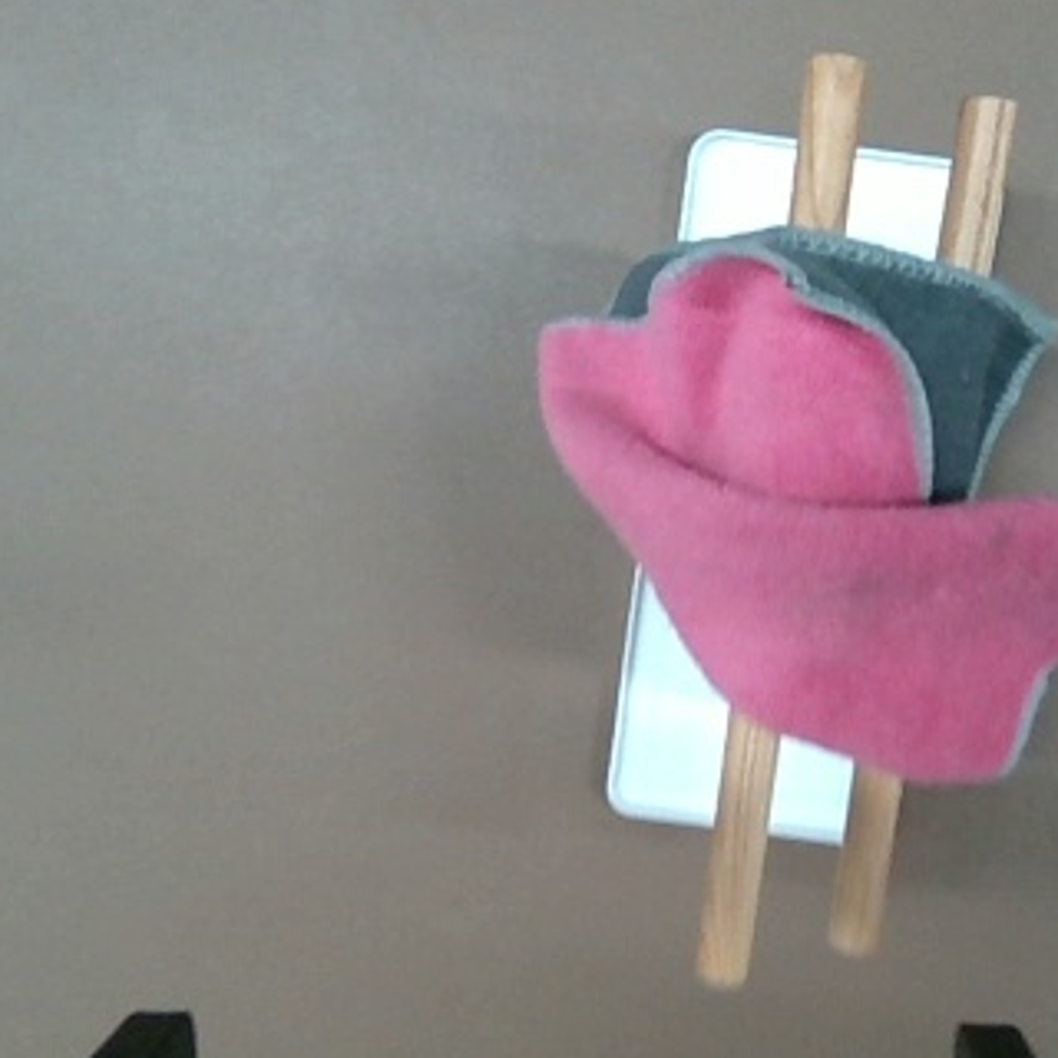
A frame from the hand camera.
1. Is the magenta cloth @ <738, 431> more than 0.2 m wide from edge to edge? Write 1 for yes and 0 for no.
0
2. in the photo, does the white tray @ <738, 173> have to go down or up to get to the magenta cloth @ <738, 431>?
Down.
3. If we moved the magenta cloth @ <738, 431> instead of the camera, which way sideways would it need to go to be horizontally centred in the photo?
Left.
